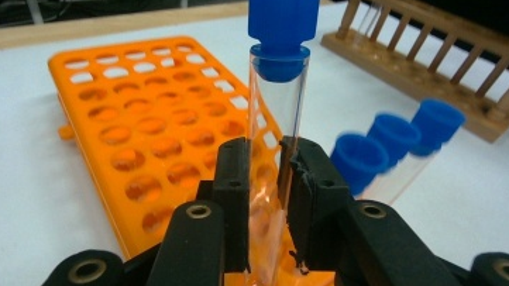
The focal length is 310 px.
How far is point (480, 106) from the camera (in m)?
0.34
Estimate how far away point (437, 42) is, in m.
0.50
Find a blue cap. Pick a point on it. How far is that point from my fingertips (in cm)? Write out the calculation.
Where the fingertips would meet: pixel (264, 174), depth ≈ 11.4 cm
Blue cap: pixel (360, 155), depth ≈ 8.5 cm
Ahead = object depth − fingertip depth = 8.5 − 11.4 = -2.9 cm
Right of the fingertips ≈ 2.4 cm
Down from the fingertips ≈ -0.7 cm
Distance = √(ahead² + right² + down²) = √((-2.9)² + 2.4² + (-0.7)²) = 3.8 cm
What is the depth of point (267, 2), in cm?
5.6
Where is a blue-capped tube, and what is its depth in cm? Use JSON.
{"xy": [282, 4], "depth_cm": 5.6}
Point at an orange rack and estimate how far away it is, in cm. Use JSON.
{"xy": [154, 100], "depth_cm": 20.9}
